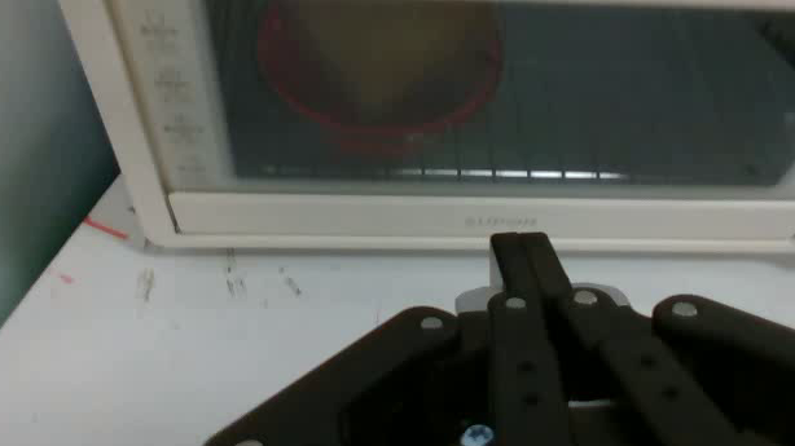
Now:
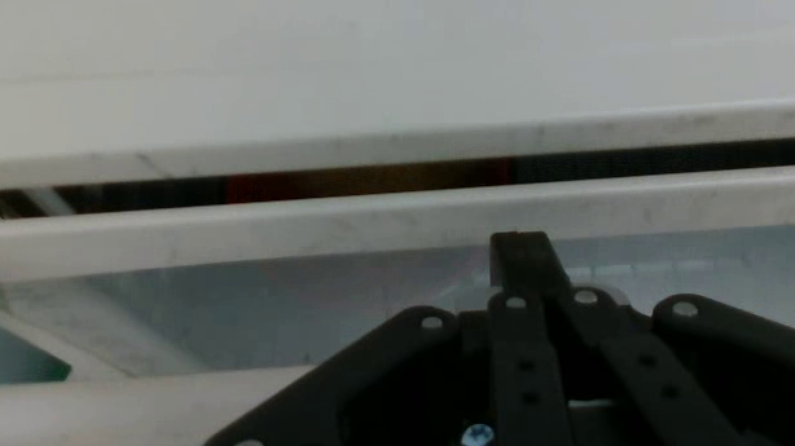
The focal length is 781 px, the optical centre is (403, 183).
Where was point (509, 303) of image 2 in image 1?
on the gripper
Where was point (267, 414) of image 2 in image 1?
on the gripper
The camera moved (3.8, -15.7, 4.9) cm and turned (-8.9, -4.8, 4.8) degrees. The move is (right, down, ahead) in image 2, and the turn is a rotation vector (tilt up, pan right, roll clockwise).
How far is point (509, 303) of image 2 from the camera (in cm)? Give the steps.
In image 1: it moves with the camera, so can't triangulate
Depth by eye ≈ 15.1 cm
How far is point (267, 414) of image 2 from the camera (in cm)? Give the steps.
In image 1: it moves with the camera, so can't triangulate
Depth by eye ≈ 11.9 cm
